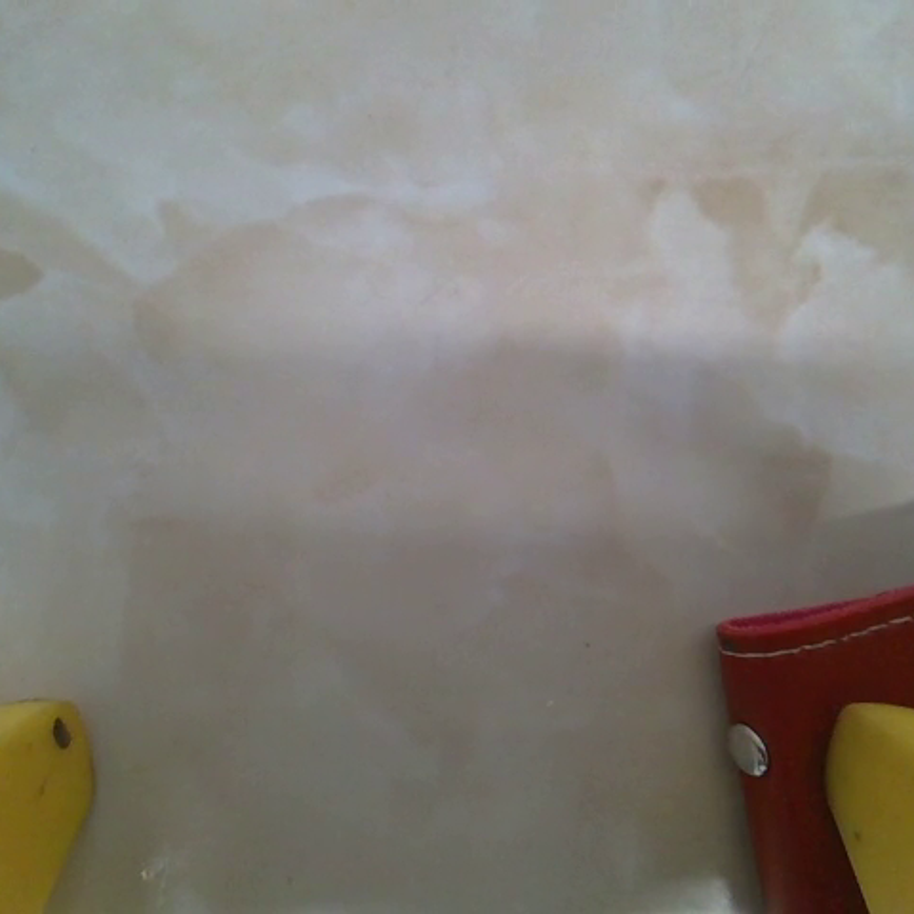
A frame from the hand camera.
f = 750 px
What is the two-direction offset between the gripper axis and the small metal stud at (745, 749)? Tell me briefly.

Go 3.8 centimetres right and 0.5 centimetres down.

